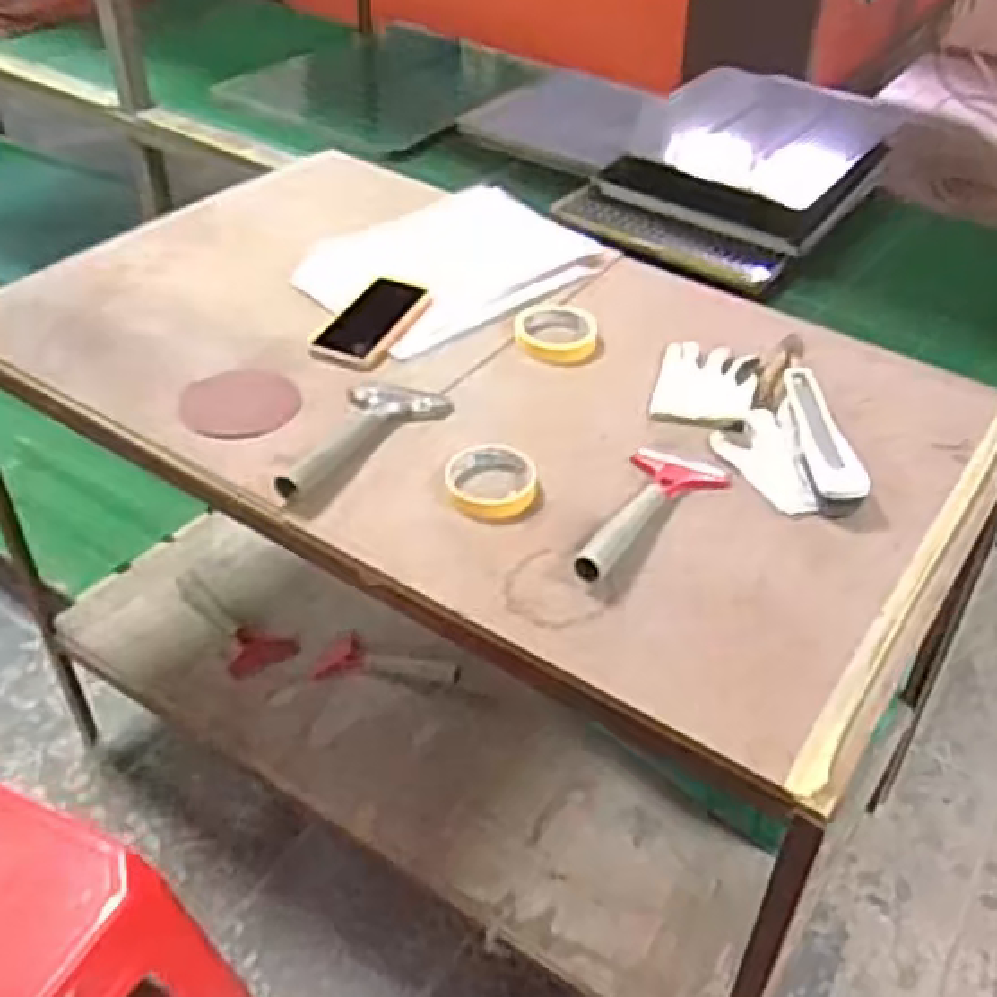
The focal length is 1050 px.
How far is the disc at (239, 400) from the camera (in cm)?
108.5
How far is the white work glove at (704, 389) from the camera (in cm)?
116.3
